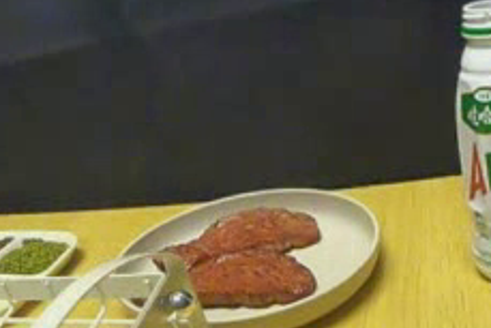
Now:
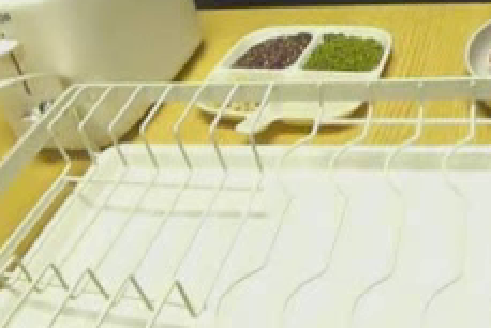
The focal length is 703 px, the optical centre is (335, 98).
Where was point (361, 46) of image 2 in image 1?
[50, 249]
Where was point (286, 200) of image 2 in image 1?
out of view
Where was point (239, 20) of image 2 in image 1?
out of view
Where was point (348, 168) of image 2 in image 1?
out of view
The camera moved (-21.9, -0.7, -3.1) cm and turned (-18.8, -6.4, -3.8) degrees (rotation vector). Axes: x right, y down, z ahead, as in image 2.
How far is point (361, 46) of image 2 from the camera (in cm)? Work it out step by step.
In image 1: (50, 249)
Lens distortion: too large to triangulate
Depth by eye ≈ 64.7 cm
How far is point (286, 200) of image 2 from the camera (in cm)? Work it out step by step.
In image 1: out of view, so can't triangulate
Depth by eye ≈ 46.9 cm
